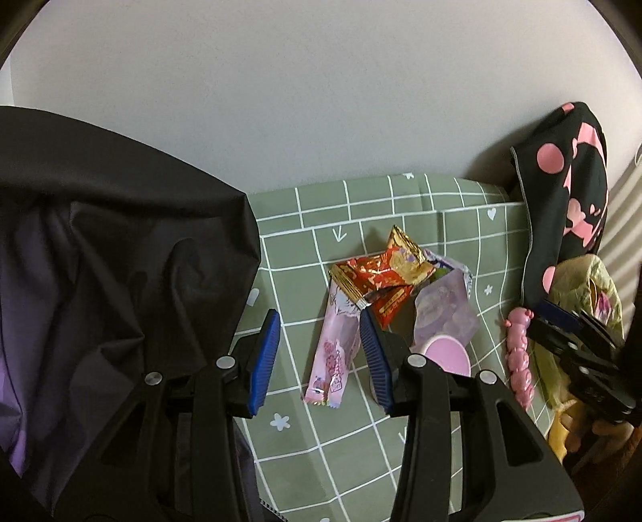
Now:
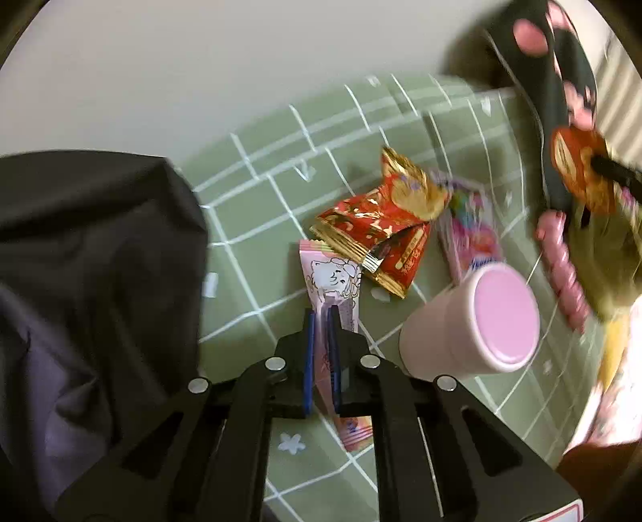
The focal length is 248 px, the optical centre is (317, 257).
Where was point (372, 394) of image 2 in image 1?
on the gripper
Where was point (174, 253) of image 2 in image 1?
[230, 264]
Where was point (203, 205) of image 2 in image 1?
[260, 235]
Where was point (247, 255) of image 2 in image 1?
[283, 282]
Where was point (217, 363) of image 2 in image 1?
hidden
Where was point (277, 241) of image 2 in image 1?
[306, 277]
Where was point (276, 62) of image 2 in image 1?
[343, 144]
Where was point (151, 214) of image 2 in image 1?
[221, 229]
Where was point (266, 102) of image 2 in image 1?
[326, 171]
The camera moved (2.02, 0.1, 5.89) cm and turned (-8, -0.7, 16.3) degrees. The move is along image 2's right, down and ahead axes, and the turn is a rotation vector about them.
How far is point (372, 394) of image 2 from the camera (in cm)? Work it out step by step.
In image 1: it moves with the camera, so can't triangulate
Depth by eye ≈ 6.8 cm
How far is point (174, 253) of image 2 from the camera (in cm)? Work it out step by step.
In image 1: (230, 264)
Lens distortion: too large to triangulate
Depth by eye ≈ 13.4 cm
